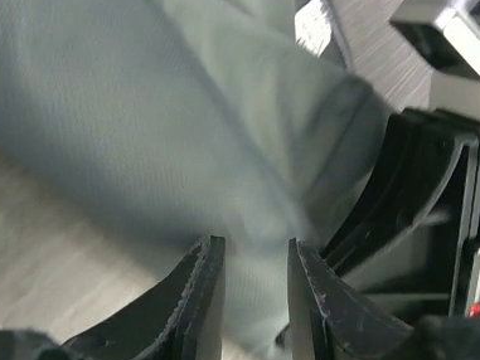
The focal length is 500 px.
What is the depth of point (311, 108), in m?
0.24
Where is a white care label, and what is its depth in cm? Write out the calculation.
Location: (313, 25)
Edge pixels: (309, 1), (316, 55)
Span in the image = √((316 - 309)² + (55 - 1)²) = 54 px
Actual span ≈ 2.6 cm
Depth = focal length · actual span / span in the image = 500 · 2.6 / 54 = 24.1 cm
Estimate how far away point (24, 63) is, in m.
0.12
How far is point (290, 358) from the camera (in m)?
0.24
